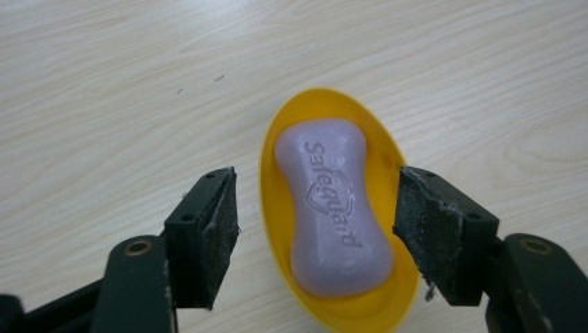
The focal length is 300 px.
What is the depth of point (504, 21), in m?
0.237
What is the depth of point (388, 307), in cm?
14.3
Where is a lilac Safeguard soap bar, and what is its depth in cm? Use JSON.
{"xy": [341, 258], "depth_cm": 13.9}
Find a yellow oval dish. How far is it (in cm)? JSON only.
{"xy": [370, 311], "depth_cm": 14.4}
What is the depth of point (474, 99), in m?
0.220
